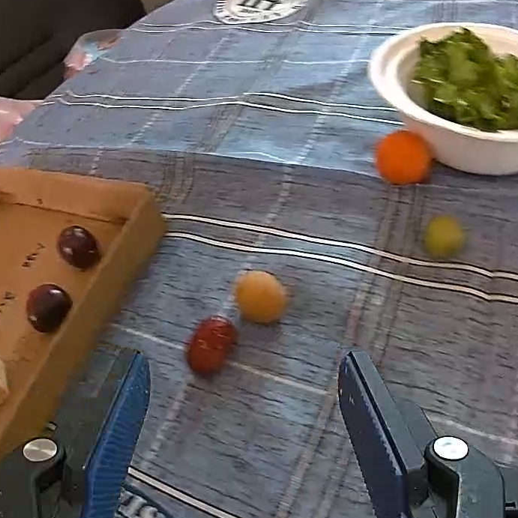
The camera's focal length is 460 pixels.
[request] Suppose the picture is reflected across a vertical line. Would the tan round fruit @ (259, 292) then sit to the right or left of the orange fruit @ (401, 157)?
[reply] right
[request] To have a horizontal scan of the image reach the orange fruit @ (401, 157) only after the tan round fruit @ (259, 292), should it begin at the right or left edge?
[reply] left
